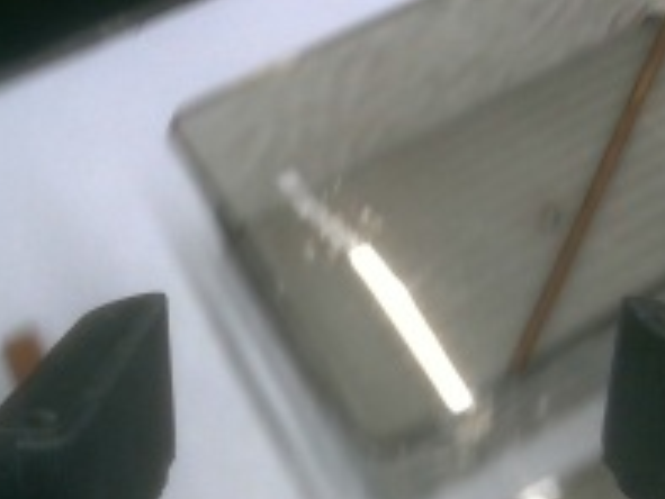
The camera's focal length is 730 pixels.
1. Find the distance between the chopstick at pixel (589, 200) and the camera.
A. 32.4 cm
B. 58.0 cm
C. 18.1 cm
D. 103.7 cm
A
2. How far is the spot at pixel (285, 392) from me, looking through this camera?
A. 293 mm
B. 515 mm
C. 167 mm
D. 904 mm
A
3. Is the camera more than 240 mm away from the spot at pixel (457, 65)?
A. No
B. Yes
B
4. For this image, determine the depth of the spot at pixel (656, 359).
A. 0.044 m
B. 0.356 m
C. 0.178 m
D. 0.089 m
D
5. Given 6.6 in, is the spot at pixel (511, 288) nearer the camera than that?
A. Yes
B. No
B
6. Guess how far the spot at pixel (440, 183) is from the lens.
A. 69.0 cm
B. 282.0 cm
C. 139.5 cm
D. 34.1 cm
D
